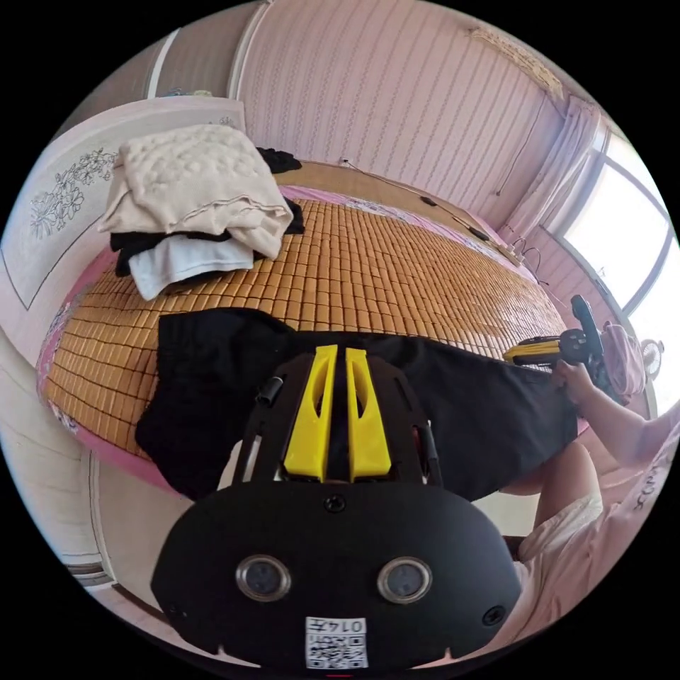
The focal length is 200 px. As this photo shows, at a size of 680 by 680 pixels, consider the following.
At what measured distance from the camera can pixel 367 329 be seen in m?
0.35

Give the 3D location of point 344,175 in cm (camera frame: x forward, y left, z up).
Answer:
(106.3, -1.8, 117.2)

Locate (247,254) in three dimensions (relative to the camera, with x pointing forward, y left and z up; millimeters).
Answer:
(314, 171, 166)

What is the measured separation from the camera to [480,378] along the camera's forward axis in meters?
0.34

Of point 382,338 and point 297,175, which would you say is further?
point 297,175

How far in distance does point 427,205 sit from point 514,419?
1.34 m

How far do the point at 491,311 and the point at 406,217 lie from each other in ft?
1.88

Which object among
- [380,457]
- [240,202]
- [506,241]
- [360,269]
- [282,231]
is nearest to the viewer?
[380,457]

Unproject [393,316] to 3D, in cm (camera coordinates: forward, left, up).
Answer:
(38.4, -10.2, 5.9)

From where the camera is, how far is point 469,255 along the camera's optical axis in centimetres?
73.1

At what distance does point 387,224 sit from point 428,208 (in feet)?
2.16

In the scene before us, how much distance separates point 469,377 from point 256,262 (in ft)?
1.64

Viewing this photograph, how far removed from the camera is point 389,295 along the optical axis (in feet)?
1.40

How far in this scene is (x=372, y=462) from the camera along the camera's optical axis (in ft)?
0.20

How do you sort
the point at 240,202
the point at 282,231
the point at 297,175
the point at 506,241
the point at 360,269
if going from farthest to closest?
1. the point at 506,241
2. the point at 297,175
3. the point at 360,269
4. the point at 282,231
5. the point at 240,202

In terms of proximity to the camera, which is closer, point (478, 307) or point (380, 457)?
point (380, 457)

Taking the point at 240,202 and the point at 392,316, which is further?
the point at 392,316

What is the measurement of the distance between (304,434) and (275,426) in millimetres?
12

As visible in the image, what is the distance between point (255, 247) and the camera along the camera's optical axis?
0.29 m

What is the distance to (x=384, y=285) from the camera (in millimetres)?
441

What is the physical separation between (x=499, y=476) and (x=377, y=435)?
0.36 m

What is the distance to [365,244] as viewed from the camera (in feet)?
1.73

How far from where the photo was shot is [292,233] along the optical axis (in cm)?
38.8
